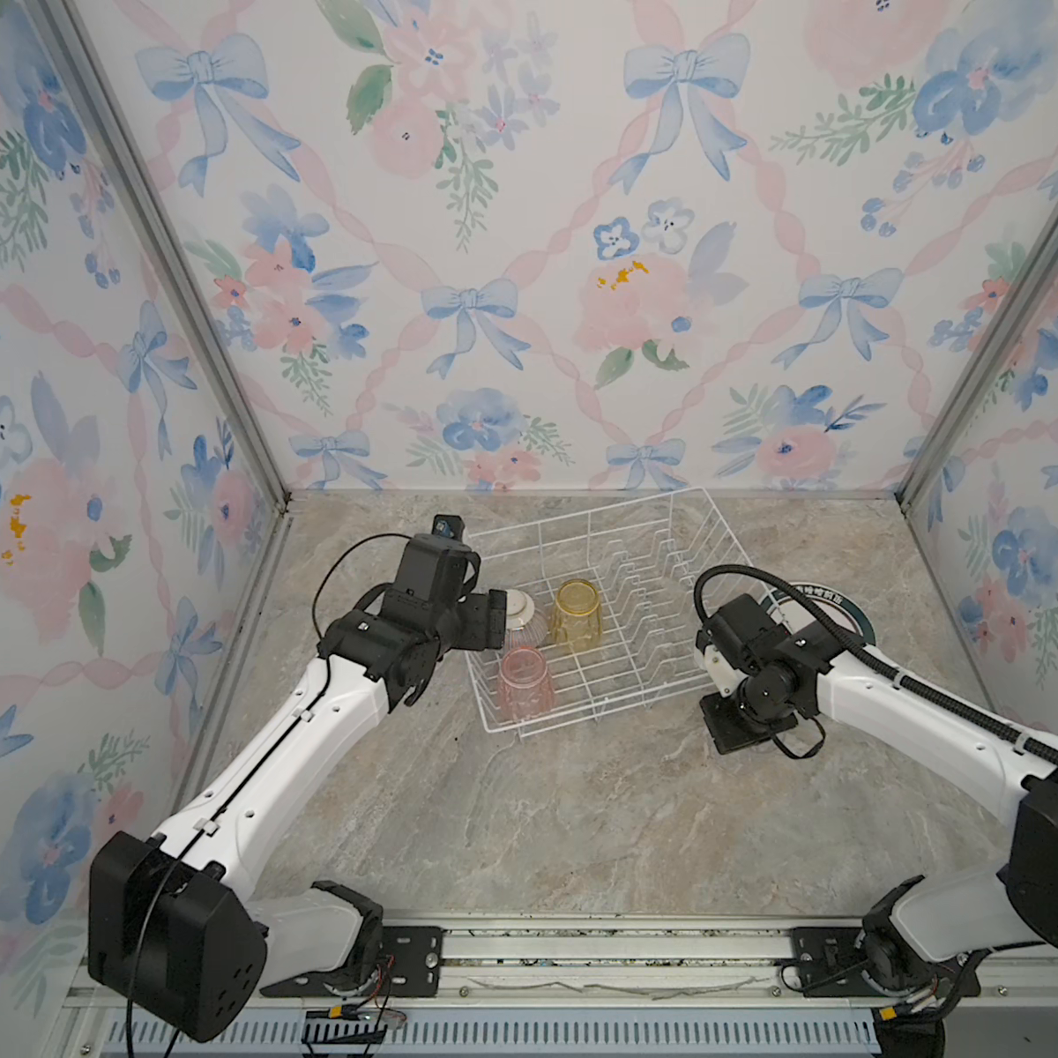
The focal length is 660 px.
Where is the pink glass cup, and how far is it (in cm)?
(525, 689), 87.1 cm
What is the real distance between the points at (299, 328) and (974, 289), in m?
1.008
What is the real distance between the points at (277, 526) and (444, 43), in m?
0.817
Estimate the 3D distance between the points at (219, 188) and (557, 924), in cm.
101.7
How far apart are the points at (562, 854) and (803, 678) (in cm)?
41.5
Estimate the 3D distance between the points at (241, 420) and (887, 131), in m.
1.018
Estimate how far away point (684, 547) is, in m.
1.138
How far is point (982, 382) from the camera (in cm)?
103.7
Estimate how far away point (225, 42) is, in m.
0.738
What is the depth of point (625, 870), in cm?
82.2
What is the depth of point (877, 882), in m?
0.819
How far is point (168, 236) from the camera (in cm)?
87.4
